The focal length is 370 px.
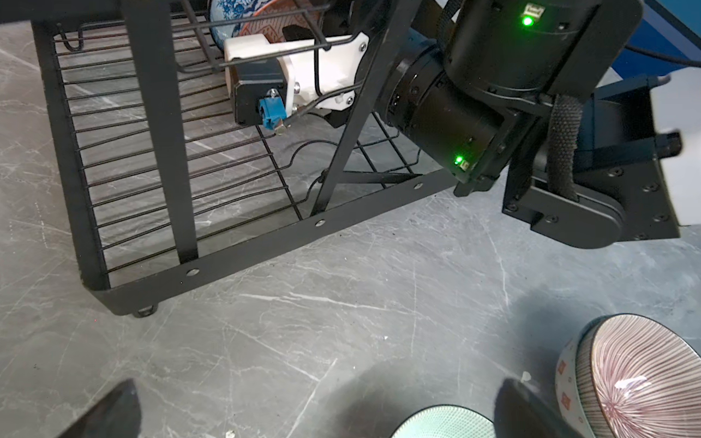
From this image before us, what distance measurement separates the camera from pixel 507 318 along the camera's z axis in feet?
1.187

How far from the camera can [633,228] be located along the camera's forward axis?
0.213 meters

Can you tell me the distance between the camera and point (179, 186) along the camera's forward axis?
16.3 cm

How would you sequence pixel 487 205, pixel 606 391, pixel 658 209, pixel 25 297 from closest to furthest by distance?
pixel 658 209
pixel 25 297
pixel 606 391
pixel 487 205

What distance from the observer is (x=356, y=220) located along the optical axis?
324 millimetres

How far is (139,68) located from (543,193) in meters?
0.199

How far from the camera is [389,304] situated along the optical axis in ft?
1.091

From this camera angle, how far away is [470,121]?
21.7cm

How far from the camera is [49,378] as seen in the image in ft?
0.778

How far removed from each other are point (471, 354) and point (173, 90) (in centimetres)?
31.1

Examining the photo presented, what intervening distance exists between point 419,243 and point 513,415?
0.898 feet

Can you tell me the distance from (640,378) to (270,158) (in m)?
0.364

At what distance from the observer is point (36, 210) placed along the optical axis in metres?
0.275

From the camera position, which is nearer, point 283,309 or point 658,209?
point 658,209

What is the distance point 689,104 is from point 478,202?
0.233 m

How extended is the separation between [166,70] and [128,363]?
22.5 cm

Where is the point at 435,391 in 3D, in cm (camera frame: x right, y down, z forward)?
(6.7, 12.9, 31.3)

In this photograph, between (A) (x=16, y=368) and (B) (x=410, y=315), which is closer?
(A) (x=16, y=368)

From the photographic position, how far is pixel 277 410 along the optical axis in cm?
27.2

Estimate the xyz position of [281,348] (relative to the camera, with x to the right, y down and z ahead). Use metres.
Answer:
(-0.055, 0.093, 0.291)

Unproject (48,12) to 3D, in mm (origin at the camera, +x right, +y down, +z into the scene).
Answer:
(-75, -48, 82)

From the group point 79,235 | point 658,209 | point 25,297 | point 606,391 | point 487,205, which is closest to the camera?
point 658,209
